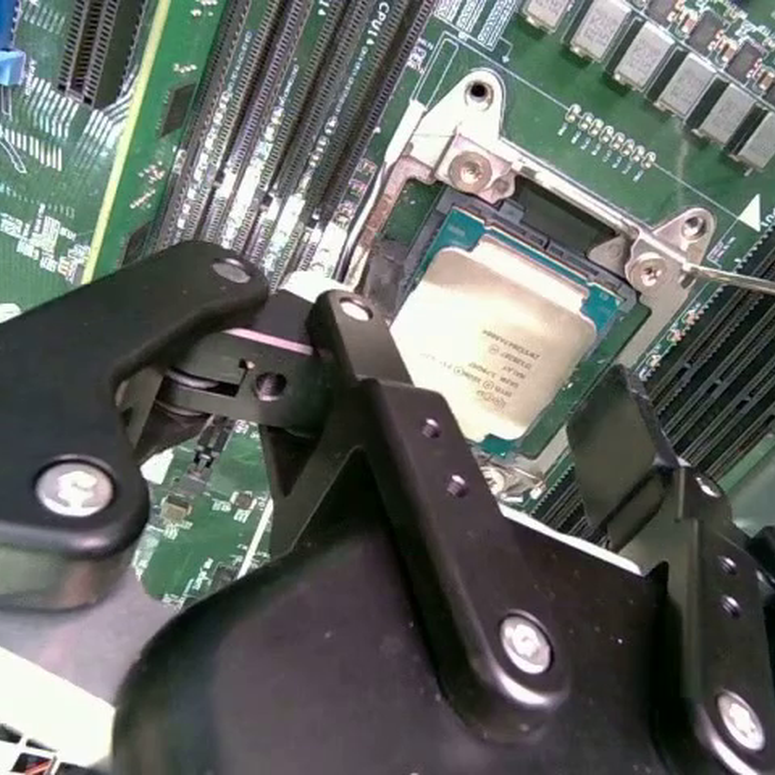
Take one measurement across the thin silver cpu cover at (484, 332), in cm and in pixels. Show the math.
Actual span ≈ 4.3 cm
Endpoints: (418, 284), (559, 387)
Span in the image = sqrt((559 - 418)^2 + (387 - 284)^2) = 175 px
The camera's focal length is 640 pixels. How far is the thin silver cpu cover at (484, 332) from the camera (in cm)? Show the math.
Distance = focal length * actual span / span in the image = 640 * 4.3 / 175 = 15.7 cm
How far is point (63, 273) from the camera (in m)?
0.146
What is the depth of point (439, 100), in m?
0.127
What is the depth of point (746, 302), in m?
0.152
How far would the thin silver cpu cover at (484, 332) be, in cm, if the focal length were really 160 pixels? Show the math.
Distance = focal length * actual span / span in the image = 160 * 4.3 / 175 = 3.9 cm
